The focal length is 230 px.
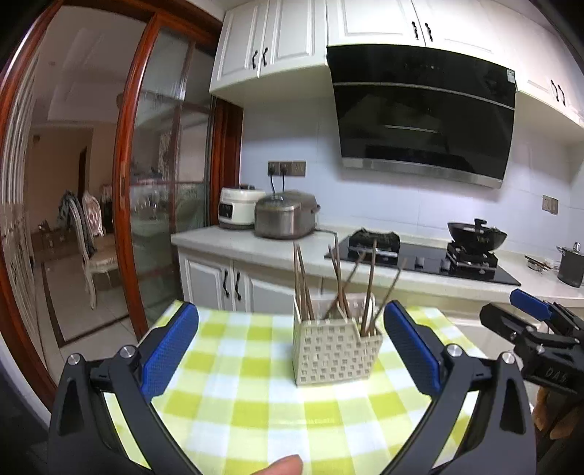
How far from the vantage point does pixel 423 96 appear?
2.324ft

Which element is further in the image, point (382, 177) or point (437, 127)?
point (382, 177)

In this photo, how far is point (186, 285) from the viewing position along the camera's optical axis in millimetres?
1103

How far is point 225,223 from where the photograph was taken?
121.1cm

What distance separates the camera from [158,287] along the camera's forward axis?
117.2 centimetres

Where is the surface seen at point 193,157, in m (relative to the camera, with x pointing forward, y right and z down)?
(1.294, -0.630, -0.537)

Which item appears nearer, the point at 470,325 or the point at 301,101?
the point at 470,325

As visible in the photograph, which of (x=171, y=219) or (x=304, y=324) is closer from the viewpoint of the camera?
(x=304, y=324)

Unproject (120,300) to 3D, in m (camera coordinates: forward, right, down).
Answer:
(1.750, -1.737, 0.609)

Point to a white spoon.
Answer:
(369, 311)

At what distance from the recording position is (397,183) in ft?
3.614

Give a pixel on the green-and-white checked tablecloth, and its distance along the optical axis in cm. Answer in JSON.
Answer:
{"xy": [248, 395], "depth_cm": 31.4}

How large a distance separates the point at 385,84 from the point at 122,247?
1439 millimetres

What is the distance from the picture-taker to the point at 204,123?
1.294 metres

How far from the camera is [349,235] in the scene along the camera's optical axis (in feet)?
3.849

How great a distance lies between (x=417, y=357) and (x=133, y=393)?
10.9 cm

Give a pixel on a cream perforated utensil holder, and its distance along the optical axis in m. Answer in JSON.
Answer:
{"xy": [334, 351], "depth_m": 0.323}

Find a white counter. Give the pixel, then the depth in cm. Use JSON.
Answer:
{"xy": [234, 241], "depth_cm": 98.2}

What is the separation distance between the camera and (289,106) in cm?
126.8

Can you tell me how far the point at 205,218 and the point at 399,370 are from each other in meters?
1.479

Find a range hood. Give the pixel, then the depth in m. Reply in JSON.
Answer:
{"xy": [423, 110], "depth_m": 0.751}

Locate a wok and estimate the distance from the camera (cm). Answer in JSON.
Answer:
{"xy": [475, 232], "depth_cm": 65.1}

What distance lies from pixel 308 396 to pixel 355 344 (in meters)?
0.126
